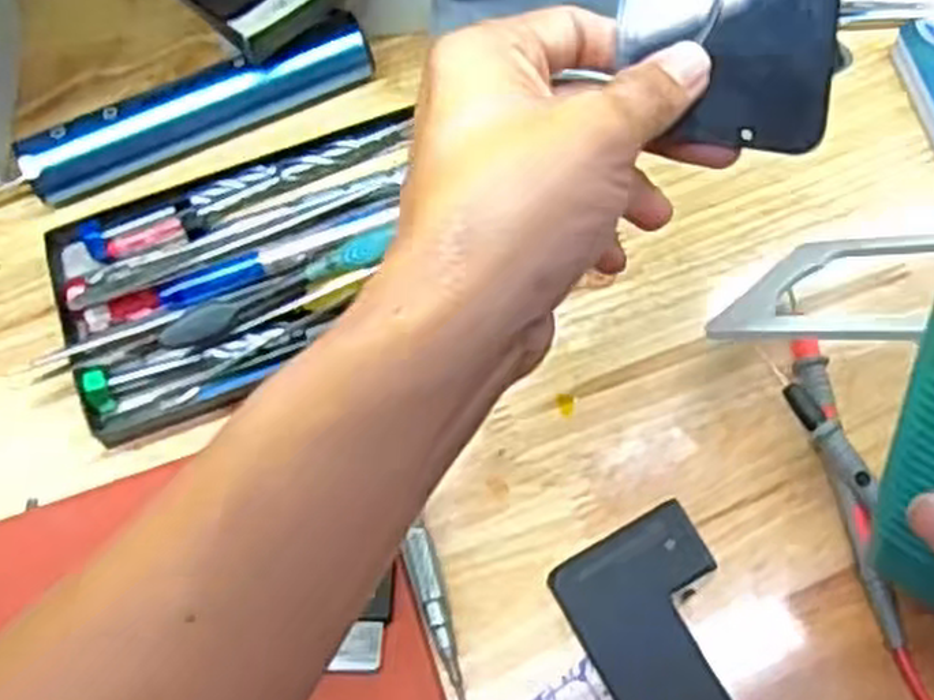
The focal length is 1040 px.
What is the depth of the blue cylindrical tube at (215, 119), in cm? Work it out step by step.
Opposite edges: (25, 180), (369, 42)
Actual span: about 16.2 cm
Span in the image = sqrt((369 - 25)^2 + (180 - 42)^2) = 371 px
Distance = focal length * actual span / span in the image = 1040 * 16.2 / 371 = 45.4 cm
